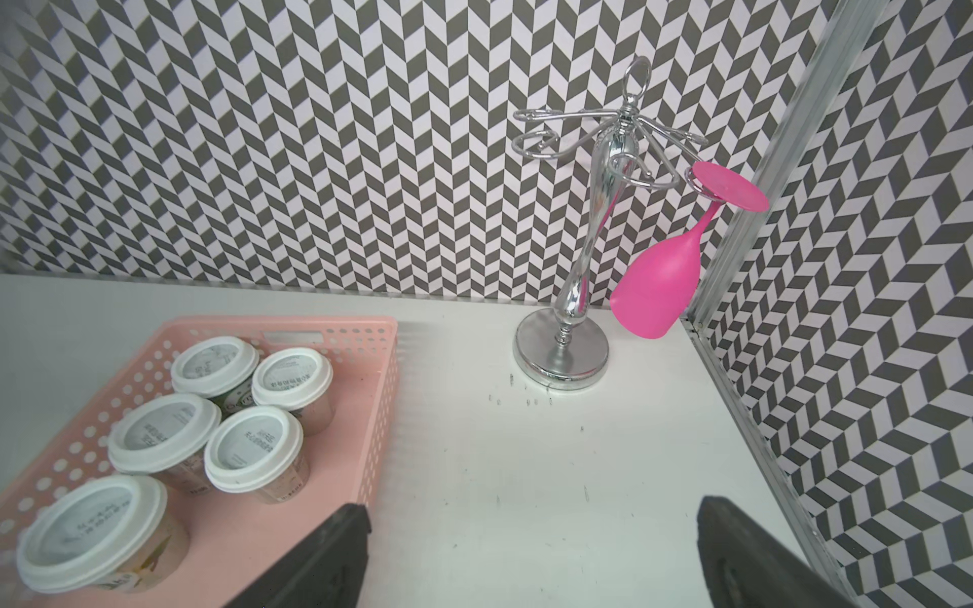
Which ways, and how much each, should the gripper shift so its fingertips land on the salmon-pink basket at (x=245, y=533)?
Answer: About 25.3 centimetres to the left, 22.1 centimetres down and 13.6 centimetres forward.
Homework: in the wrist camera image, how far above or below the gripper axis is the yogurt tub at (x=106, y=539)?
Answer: 15.1 centimetres down in the wrist view.
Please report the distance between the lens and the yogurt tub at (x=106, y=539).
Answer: Close to 24.2 centimetres.
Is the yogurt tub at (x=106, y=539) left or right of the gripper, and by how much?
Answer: Best guess: 29.2 centimetres to the left.
